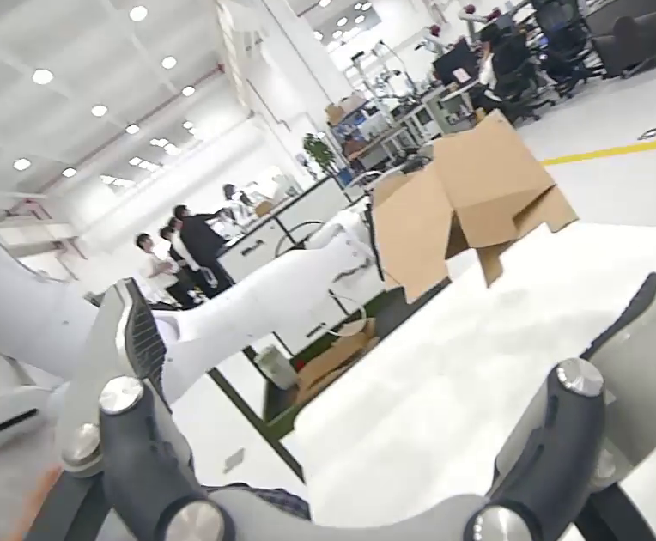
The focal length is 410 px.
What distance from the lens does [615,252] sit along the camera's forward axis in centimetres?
51.6

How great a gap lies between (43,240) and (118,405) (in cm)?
667.2

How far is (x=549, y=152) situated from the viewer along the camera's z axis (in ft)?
8.978

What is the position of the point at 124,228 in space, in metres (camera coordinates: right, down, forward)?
(-2.875, -0.592, 5.909)

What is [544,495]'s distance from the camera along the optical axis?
0.063 m

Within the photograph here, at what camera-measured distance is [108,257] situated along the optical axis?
5.820 metres

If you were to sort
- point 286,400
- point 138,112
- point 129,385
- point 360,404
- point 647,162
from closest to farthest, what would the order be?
point 129,385 < point 360,404 < point 286,400 < point 647,162 < point 138,112

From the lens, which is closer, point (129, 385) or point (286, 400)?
point (129, 385)

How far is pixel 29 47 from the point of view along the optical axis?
4.150m

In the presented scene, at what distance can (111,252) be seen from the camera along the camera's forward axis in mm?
5834

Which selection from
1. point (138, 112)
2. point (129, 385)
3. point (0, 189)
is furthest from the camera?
point (138, 112)

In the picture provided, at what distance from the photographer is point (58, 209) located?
19.504ft

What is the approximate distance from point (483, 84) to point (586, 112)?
90.2 centimetres

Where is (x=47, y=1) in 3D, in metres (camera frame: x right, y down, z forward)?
(-2.708, -2.577, 3.847)

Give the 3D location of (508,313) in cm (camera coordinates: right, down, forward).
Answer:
(26.0, 6.3, 58.0)

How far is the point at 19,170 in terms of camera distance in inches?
214.88

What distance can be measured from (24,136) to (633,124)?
6.278 meters

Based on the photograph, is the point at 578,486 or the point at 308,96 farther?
the point at 308,96

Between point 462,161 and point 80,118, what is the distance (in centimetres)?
644.8

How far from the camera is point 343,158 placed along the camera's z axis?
16.245 ft

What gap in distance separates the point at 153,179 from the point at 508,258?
615.2cm

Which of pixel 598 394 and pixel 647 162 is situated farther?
pixel 647 162

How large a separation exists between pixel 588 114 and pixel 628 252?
3030 millimetres
